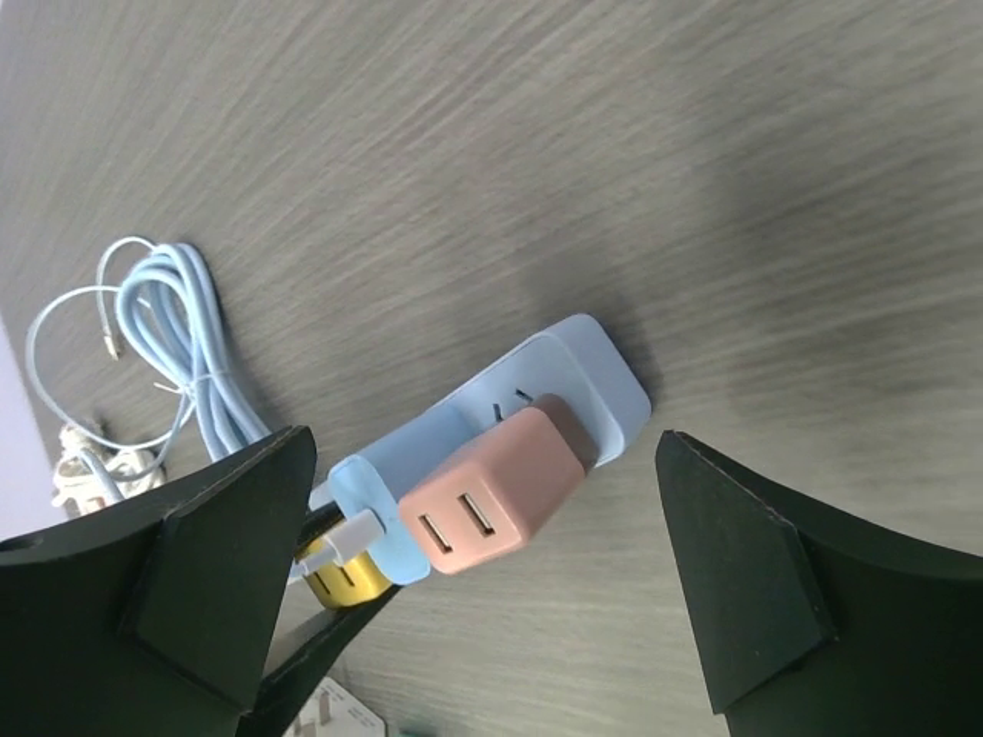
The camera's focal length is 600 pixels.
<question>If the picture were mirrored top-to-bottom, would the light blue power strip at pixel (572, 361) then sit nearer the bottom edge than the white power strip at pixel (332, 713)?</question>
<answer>yes</answer>
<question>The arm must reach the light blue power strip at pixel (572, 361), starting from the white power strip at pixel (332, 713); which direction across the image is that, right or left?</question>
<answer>right</answer>
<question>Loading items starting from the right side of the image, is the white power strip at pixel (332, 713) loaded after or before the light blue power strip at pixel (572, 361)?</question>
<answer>after</answer>
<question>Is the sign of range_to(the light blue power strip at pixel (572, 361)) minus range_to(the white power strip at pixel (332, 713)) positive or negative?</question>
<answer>negative</answer>
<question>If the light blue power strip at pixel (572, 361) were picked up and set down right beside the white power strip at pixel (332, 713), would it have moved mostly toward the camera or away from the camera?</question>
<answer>away from the camera</answer>
